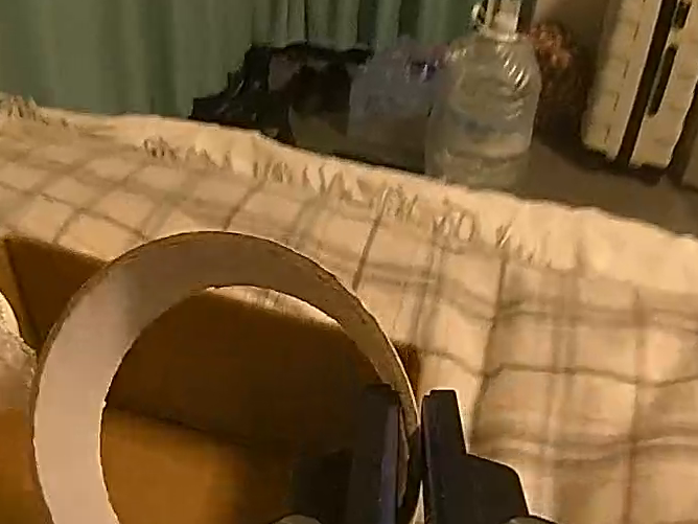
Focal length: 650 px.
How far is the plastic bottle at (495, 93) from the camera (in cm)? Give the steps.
Actual size ≈ 25.9 cm
Edge pixels: (438, 84), (539, 101)
Size in the image = √((539 − 438)² + (101 − 84)²) = 102 px
Distance = focal length × actual size ÷ size in the image = 650 × 25.9 ÷ 102 = 165.0 cm
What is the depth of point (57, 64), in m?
1.14
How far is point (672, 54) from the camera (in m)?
1.58
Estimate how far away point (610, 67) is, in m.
1.67
